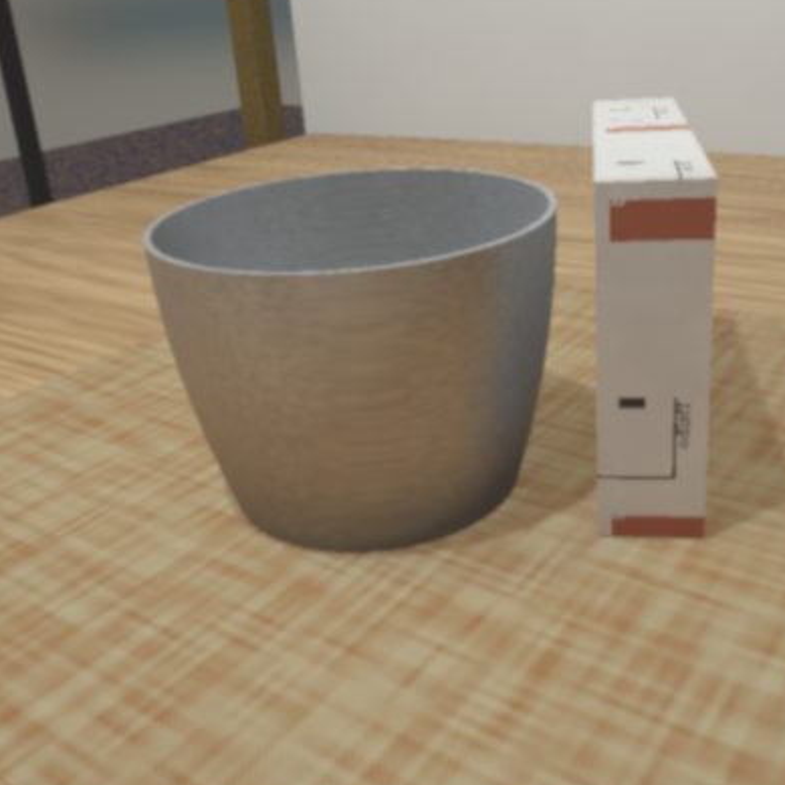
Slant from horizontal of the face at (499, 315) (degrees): 86
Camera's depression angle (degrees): 25
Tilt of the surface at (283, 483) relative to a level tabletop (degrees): 77
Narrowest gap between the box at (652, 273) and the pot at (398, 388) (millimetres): 11
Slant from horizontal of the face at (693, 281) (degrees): 90
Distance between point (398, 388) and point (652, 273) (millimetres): 72
